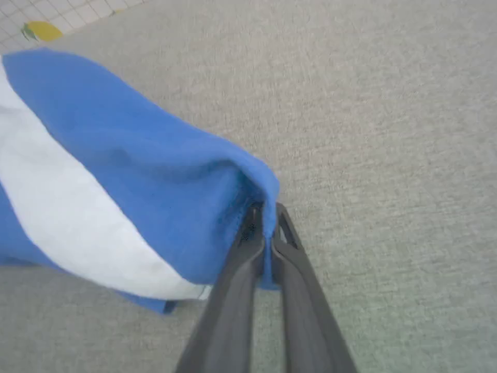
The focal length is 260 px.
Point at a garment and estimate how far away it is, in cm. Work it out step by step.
Position in the image: (25, 136)
Endpoints: (73, 273), (120, 80)
Size in pixels = √((120 - 73)² + (273 - 80)²) = 199 px
Physical size ≈ 9.4 cm
Distance from the camera = focal length · physical size / size in pixels = 260 · 9.4 / 199 = 12.3 cm
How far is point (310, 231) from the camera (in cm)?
12.2
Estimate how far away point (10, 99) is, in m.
0.12
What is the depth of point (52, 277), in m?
0.14
